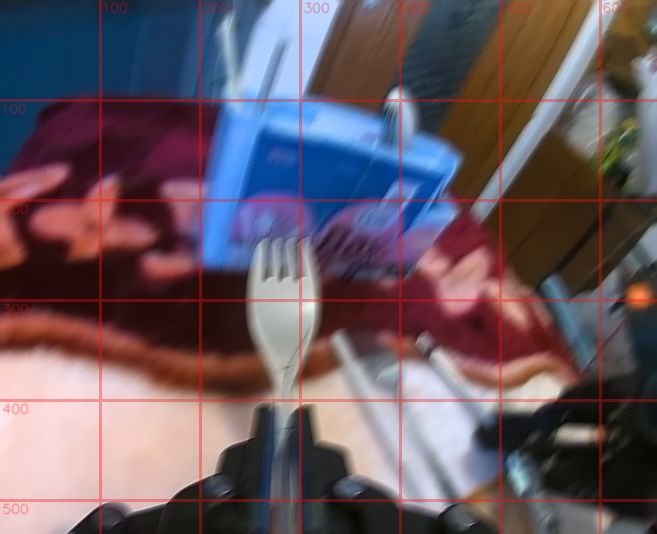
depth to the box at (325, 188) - 206 mm
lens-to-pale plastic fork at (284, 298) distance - 135 mm
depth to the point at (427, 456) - 187 mm
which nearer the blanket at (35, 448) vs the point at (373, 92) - The blanket at (35, 448)
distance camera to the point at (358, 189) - 212 mm
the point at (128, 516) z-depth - 54 mm
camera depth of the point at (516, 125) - 1283 mm
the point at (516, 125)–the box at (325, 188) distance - 1463 mm
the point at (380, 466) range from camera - 173 mm
